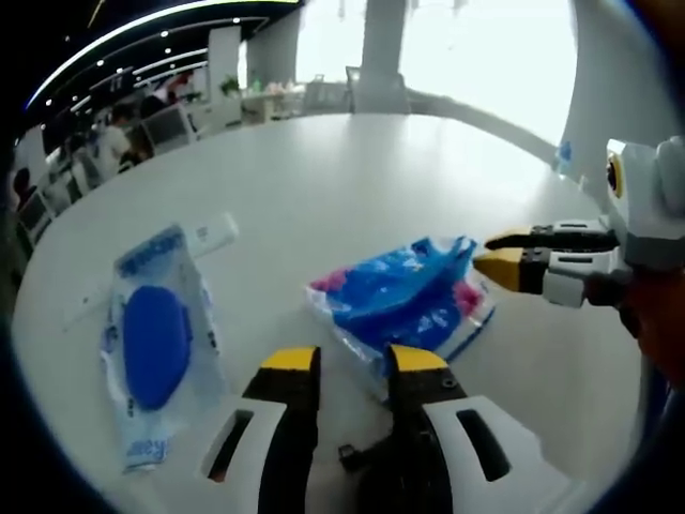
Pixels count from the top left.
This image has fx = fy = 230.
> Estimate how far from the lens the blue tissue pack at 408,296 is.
About 14.1 centimeters.
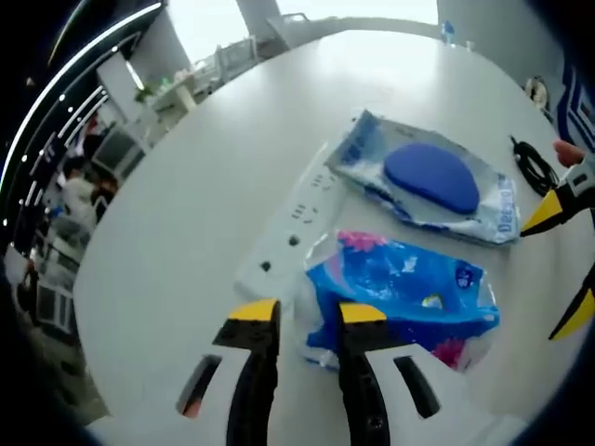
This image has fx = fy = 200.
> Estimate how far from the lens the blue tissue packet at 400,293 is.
About 11.1 centimeters.
